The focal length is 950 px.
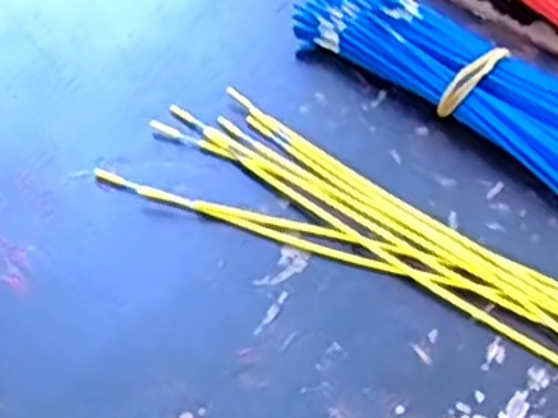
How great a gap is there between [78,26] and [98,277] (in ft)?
0.54

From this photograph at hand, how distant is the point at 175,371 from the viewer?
38.1 cm

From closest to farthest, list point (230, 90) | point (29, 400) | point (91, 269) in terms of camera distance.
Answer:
point (29, 400), point (91, 269), point (230, 90)

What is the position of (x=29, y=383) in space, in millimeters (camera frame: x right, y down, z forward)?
(-99, 70, 376)

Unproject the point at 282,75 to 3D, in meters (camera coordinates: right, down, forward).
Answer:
(0.002, -0.068, 0.493)

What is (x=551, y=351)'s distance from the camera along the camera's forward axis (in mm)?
383

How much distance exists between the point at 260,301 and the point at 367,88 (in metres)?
0.14

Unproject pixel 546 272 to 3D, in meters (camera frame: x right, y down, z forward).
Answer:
(0.118, 0.028, 0.409)

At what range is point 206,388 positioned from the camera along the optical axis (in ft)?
1.23

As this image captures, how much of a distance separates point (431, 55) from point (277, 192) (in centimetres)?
10.8

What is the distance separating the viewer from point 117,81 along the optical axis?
0.49 m

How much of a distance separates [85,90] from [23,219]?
8.5 centimetres

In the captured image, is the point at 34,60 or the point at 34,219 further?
the point at 34,60

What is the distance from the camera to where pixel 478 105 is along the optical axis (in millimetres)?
458

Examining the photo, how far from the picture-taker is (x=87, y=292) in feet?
1.33

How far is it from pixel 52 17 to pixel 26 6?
0.02 meters

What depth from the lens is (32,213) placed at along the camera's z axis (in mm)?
430

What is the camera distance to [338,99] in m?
0.48

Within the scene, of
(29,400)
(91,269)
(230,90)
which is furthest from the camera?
(230,90)

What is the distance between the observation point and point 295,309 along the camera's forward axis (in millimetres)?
400

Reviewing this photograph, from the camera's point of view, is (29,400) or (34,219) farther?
(34,219)

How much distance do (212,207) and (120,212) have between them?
4.1 centimetres
